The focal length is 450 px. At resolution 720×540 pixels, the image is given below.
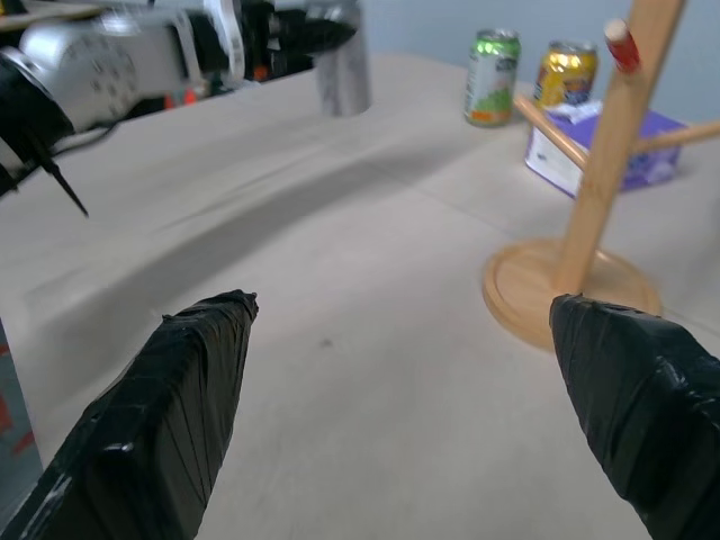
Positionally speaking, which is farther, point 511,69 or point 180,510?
point 511,69

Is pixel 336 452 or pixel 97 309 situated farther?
pixel 97 309

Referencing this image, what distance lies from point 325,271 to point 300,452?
6.33 inches

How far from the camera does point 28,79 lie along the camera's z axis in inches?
10.26

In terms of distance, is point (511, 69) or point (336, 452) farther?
point (511, 69)

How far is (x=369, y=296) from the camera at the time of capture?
1.144 ft

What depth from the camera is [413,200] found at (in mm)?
453

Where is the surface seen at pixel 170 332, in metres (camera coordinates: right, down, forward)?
(-0.030, 0.010, 0.074)

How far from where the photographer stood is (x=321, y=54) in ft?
1.19

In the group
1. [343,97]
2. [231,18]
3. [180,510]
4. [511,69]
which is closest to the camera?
[180,510]

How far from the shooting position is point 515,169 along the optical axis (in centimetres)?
48.8

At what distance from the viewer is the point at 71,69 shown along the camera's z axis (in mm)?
274

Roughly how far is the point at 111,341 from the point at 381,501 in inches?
8.97

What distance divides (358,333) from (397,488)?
113 millimetres

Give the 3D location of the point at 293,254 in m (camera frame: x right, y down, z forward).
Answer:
(-0.053, -0.014, 0.395)

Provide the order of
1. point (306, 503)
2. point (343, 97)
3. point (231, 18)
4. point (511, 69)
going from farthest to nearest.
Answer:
point (511, 69)
point (343, 97)
point (231, 18)
point (306, 503)

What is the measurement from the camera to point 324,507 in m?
0.23

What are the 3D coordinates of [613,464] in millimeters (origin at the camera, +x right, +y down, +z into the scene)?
(44, 33, 74)

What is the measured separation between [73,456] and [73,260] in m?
0.42

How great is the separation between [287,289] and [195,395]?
29.2cm

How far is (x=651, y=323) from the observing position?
0.242 ft

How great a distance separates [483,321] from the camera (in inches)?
12.66

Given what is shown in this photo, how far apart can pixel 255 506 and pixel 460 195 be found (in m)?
0.34
